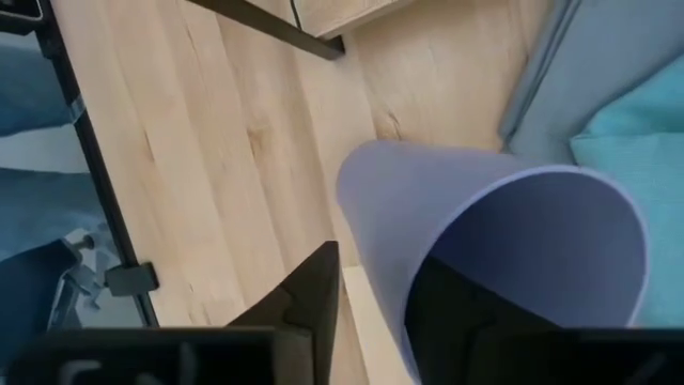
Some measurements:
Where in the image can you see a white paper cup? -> I don't see any white paper cup in this image.
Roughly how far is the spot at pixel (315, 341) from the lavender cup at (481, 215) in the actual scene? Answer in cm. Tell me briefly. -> Best guess: 11.2 centimeters.
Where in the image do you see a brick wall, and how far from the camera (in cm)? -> I can't tell, because I don't see any brick wall.
